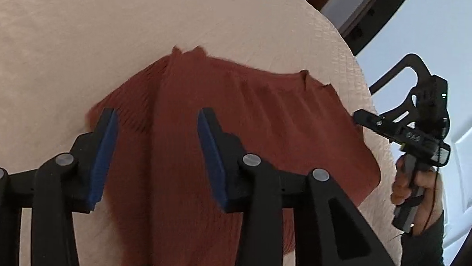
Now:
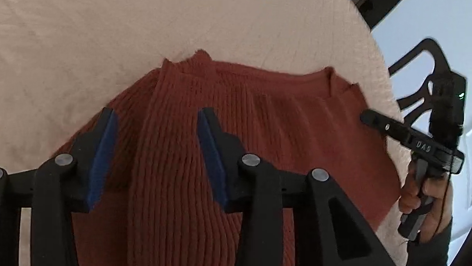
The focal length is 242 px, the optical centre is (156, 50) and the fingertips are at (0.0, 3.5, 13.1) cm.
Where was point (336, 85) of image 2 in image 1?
[312, 85]
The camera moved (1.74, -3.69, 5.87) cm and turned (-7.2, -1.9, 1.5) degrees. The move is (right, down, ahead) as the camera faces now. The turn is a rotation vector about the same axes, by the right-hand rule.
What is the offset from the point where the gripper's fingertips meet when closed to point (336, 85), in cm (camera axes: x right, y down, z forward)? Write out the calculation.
Match in image 1: (312, 85)
Lens distortion: too large to triangulate
Estimated depth ≈ 22.7 cm
Right of the camera ≈ 21.6 cm
Down from the camera ≈ 4.2 cm
Offset = (right, down, depth) − fingertips = (21.6, 4.2, 22.7) − (0.0, 3.5, 13.1) = (21.6, 0.7, 9.6) cm
Would closing now pinch that exact spot? no
